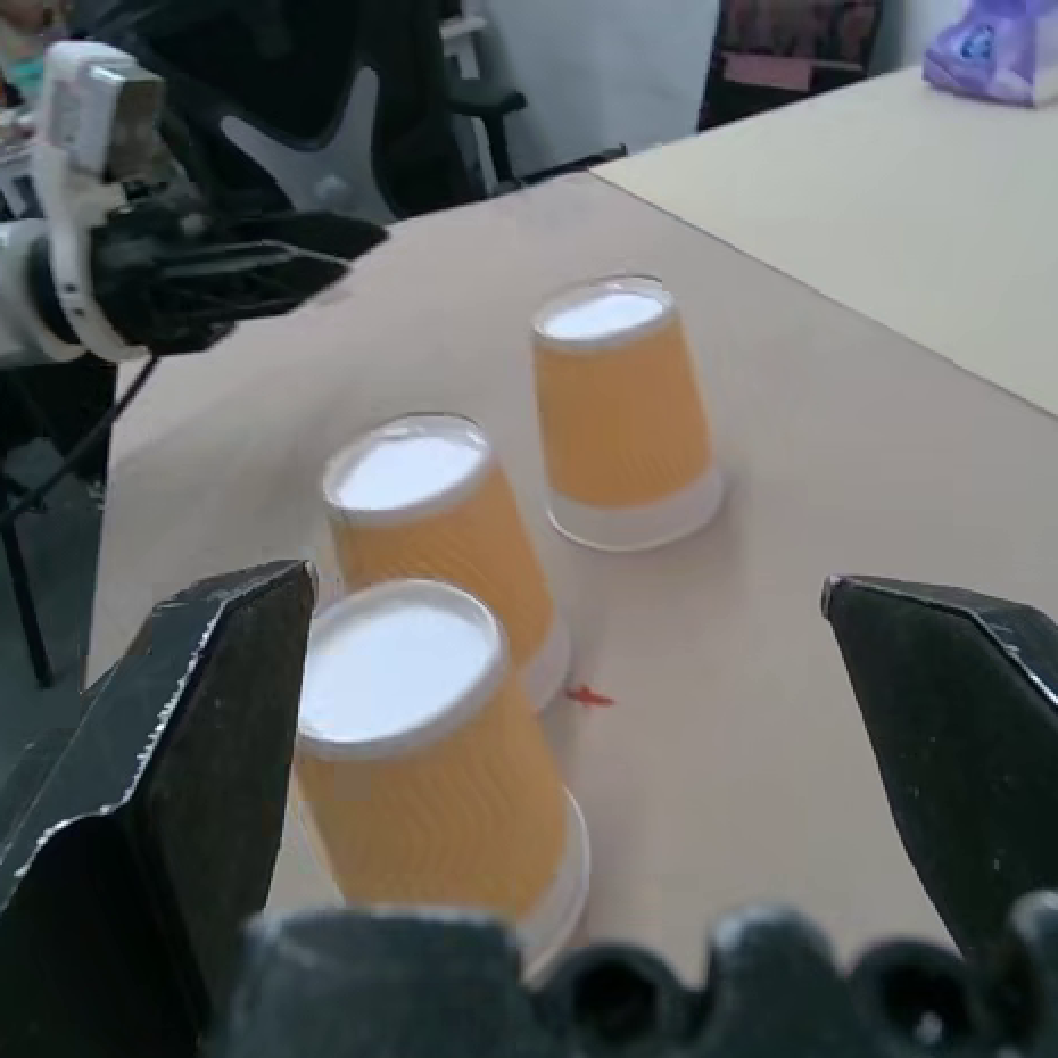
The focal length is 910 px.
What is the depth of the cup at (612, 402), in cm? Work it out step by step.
Actual size: about 10.2 cm
Endpoints: (584, 284), (647, 547)
Size in pixels = sqrt((647 - 584)^2 + (547 - 284)^2) = 270 px
Depth = focal length * actual size / size in pixels = 910 * 10.2 / 270 = 34.4 cm
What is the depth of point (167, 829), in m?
0.06
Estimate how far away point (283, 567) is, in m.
0.09
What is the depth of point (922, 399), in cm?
38.5
